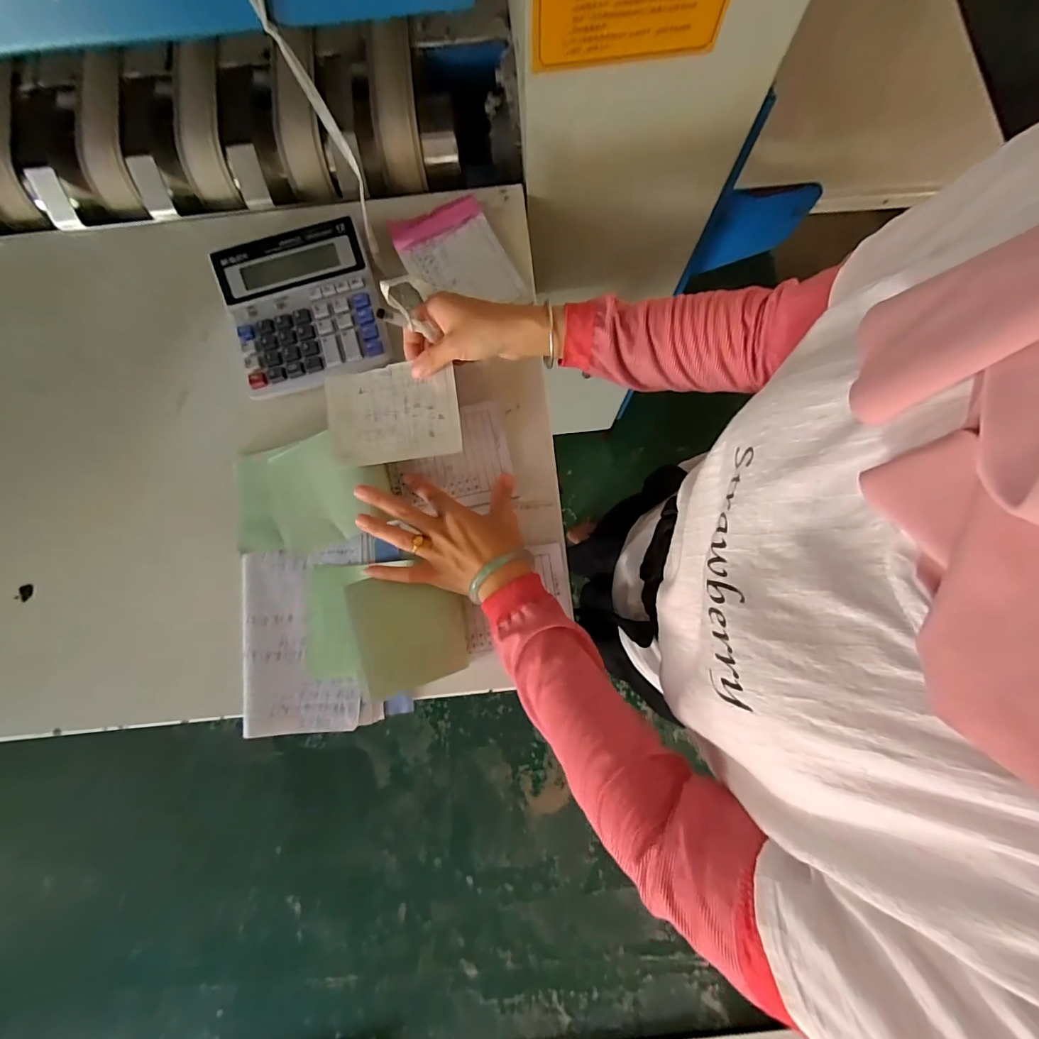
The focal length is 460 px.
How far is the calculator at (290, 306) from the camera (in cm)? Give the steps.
Edges: (275, 234), (320, 384)
Actual size: about 16.5 cm
Apparent size = sqrt((320 - 275)^2 + (384 - 234)^2) = 157 px
Depth = focal length * actual size / apparent size = 460 * 16.5 / 157 = 48.3 cm
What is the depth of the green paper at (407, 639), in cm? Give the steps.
Edges: (352, 631), (466, 631)
Actual size: about 10.2 cm
Apparent size = 466 - 352 = 114 px
Depth = focal length * actual size / apparent size = 460 * 10.2 / 114 = 41.2 cm
